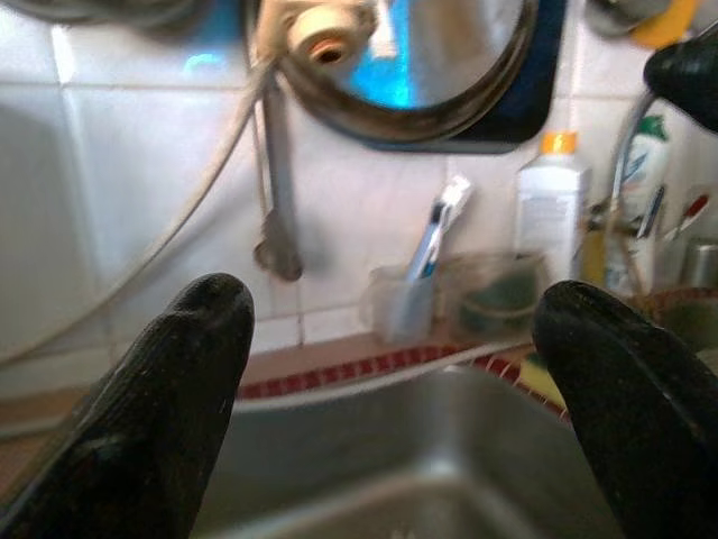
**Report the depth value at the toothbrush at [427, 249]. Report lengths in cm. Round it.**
46

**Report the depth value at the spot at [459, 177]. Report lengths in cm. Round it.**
45

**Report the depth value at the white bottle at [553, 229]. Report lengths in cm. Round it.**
51

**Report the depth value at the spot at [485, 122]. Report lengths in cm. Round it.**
49

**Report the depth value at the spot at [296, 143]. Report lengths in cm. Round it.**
46

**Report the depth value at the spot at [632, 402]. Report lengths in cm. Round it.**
7

